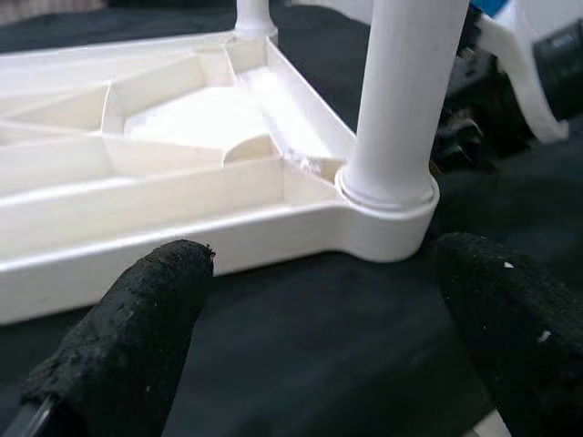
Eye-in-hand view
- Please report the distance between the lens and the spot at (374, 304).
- Approximately 7.4 in.
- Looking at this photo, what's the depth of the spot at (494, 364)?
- Approximately 2.9 in.
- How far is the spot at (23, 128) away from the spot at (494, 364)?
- Approximately 12.6 in.
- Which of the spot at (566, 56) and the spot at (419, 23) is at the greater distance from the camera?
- The spot at (566, 56).
